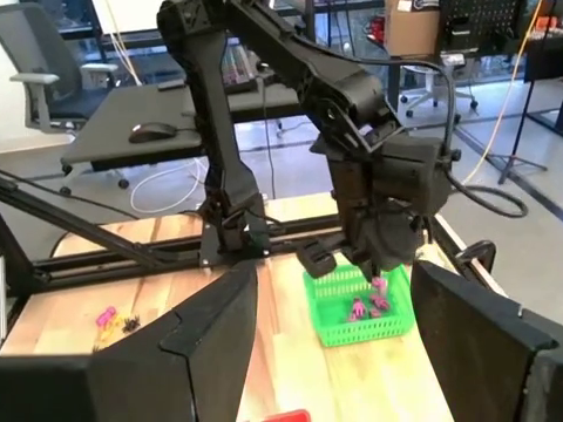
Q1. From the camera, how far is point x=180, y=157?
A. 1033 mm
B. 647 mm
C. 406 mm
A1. A

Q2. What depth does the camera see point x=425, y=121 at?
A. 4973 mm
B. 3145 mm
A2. B

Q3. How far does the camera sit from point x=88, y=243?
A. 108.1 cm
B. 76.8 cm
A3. B

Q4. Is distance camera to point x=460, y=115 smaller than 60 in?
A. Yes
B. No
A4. B

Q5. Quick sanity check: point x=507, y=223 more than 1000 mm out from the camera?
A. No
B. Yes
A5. B

